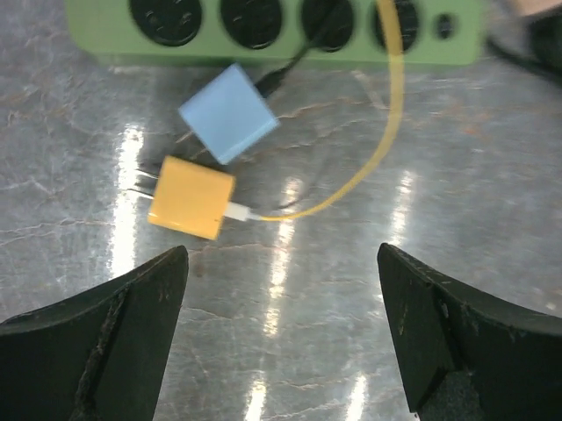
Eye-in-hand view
Guess how far the yellow plug located at (x=190, y=197) is from the lens.
1: 12.3 centimeters 2: 20.2 centimeters
Answer: 2: 20.2 centimeters
Find the real distance, not the image one, between the green power strip located at (x=263, y=31) and the pale blue plug located at (x=228, y=113).
1: 7.6 centimeters 2: 5.0 centimeters 3: 11.8 centimeters
Answer: 2: 5.0 centimeters
From this vantage point, how far off is the pale blue plug located at (x=228, y=113)?
1: 4.1 centimeters 2: 8.9 centimeters 3: 19.4 centimeters 4: 1.9 centimeters
Answer: 3: 19.4 centimeters
